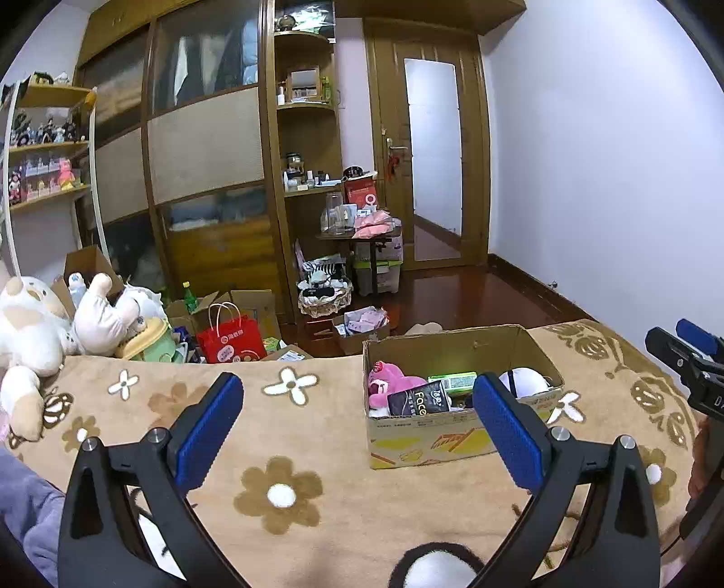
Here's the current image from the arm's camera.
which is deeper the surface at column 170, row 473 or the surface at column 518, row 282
The surface at column 518, row 282, I'd say.
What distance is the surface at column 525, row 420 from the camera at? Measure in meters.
0.07 meters or so.
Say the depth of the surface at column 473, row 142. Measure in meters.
Roughly 1.75 meters from the viewpoint.
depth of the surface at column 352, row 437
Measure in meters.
Roughly 0.35 meters.
